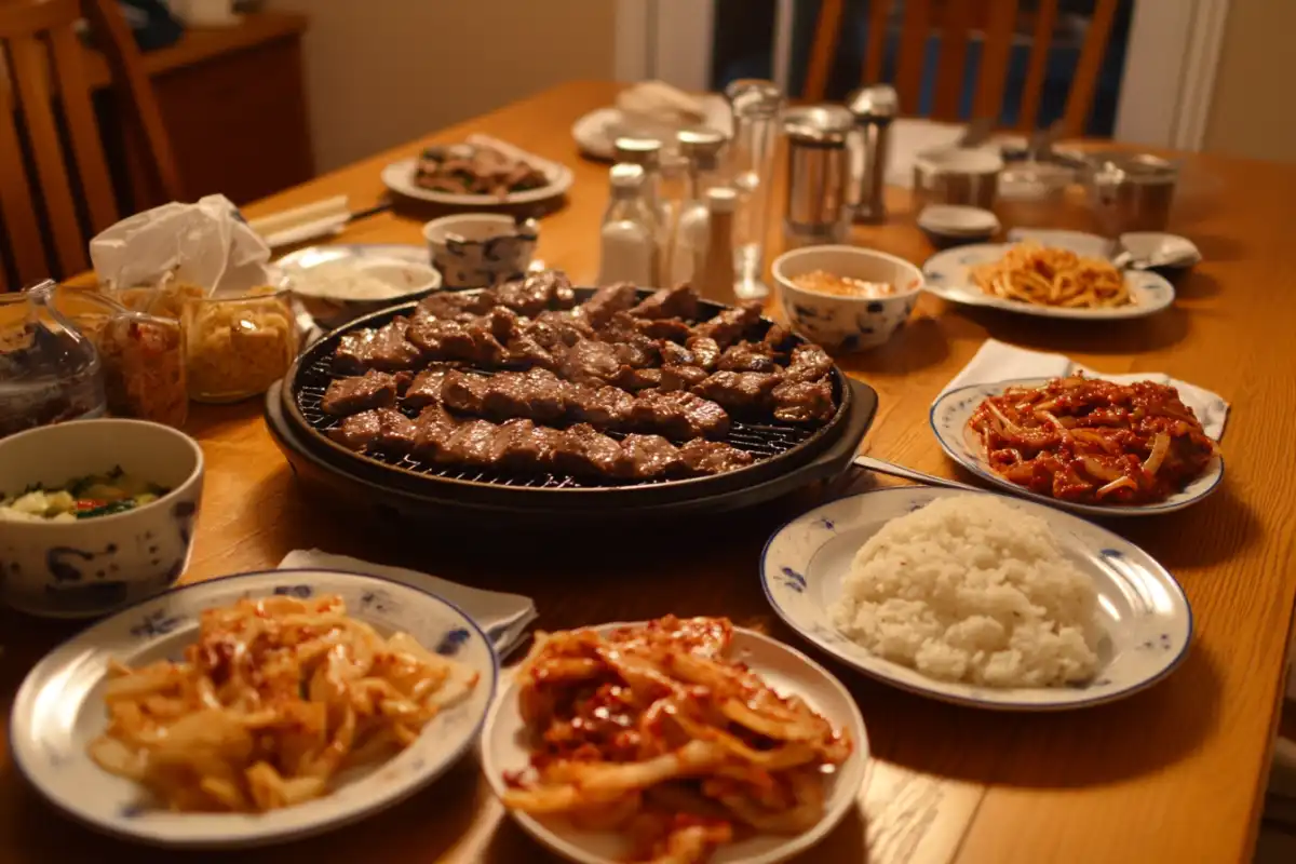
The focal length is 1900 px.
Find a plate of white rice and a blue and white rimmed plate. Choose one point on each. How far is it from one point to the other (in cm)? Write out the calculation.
Plate of white rice: at (979, 599), depth ≈ 95.0 cm
Blue and white rimmed plate: at (164, 636), depth ≈ 92.0 cm
Gap in the image plane ≈ 40.0 cm
Depth gap = 95.0 − 92.0 = 3.0 cm
Total distance = √(gap in the image plane² + depth gap²) = √(40.0² + 3.0²) = 40.1 cm
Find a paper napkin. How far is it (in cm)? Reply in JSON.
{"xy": [1063, 365], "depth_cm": 133.6}
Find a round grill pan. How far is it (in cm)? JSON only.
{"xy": [545, 491], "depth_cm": 100.6}
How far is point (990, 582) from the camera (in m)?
0.958
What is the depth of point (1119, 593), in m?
1.014
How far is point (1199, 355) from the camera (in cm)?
140.4
